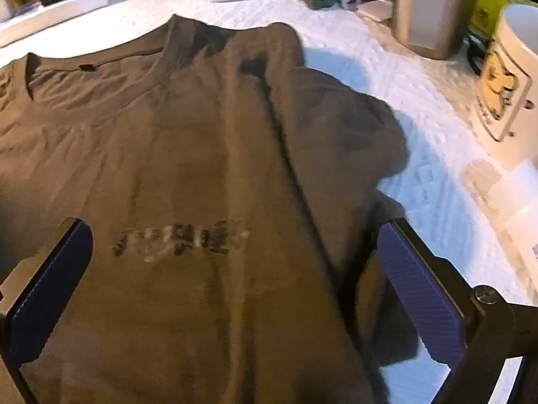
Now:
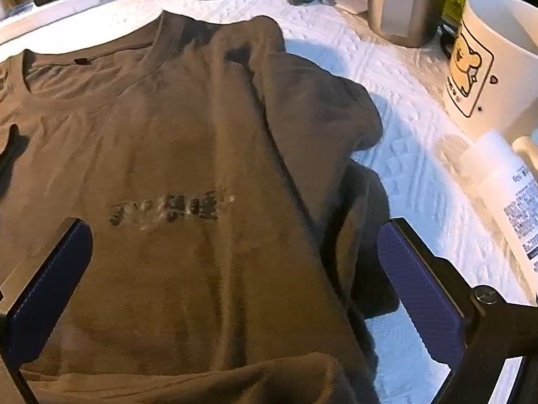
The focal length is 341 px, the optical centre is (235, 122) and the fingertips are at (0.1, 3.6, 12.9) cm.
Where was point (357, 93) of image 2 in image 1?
[382, 114]
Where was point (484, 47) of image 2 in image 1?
[520, 68]
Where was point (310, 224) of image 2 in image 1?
[329, 269]
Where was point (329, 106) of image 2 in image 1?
[353, 131]
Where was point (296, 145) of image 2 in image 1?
[317, 177]
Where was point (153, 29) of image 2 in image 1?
[163, 33]
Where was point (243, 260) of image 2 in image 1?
[256, 303]
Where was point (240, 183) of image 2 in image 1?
[255, 217]
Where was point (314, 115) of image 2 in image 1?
[337, 142]
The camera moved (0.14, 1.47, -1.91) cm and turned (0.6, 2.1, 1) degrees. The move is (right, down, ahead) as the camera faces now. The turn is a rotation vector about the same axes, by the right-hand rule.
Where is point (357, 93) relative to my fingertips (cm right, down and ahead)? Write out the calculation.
Same point in image 1: (382, 114)
Lens distortion: small
Corrected for the turn = (382, 114) rotated by (-0.6, -2.1, -1) degrees = (367, 115)
Disparity in y = 115 − 93 = 22 px
Pixels from centre = 115 − 122 = -7 px
Depth = (focal length × move down − pixels from centre × move ahead) ÷ disparity = (341 × 1.47 − (-7) × (-1.91)) ÷ 22 = (501.27 − 13.37) ÷ 22 = 487.9 ÷ 22 = 22.2 cm
Right of the camera ≈ 8.3 cm
Down from the camera ≈ -1.9 cm
Offset = (right, down, depth) − fingertips = (8.3, -1.9, 22.2) − (0.1, 3.6, 12.9) = (8.2, -5.5, 9.3) cm
Between the fingers? no
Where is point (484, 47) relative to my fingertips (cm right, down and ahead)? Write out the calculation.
Same point in image 1: (520, 68)
Lens distortion: too large to triangulate
Estimated depth ≈ 16.3 cm
Right of the camera ≈ 15.1 cm
Down from the camera ≈ -4.6 cm
Offset = (right, down, depth) − fingertips = (15.1, -4.6, 16.3) − (0.1, 3.6, 12.9) = (15.0, -8.2, 3.4) cm
Between the fingers? no
